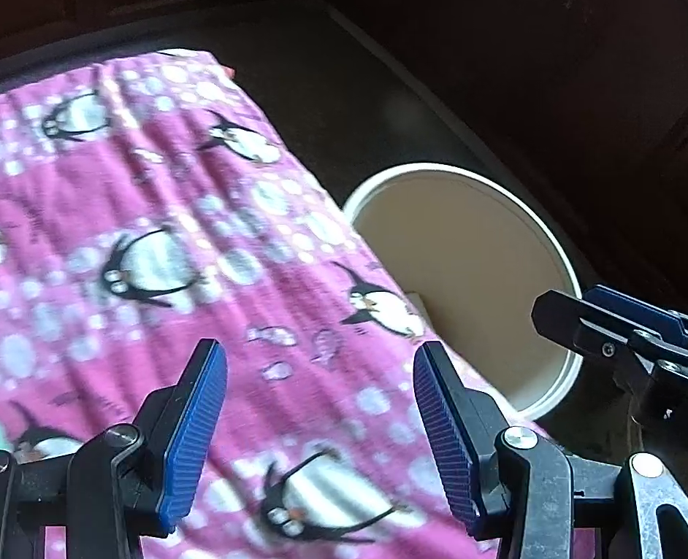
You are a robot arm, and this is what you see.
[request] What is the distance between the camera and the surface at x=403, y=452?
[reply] roughly 191 mm
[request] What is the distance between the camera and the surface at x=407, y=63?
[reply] roughly 1240 mm
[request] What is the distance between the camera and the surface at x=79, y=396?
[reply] roughly 178 mm
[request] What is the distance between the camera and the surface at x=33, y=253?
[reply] roughly 204 mm
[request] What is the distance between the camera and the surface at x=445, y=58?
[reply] roughly 1122 mm
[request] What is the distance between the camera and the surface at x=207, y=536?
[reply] roughly 163 mm
